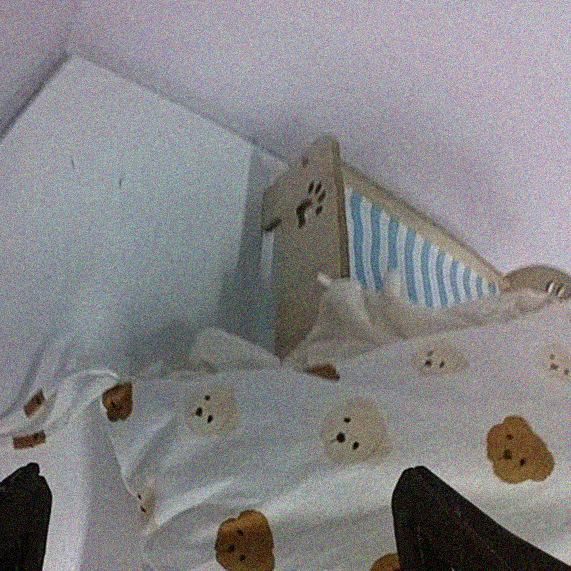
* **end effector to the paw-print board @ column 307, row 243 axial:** 13.7 in.
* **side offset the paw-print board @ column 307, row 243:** Right by 3.4 in.
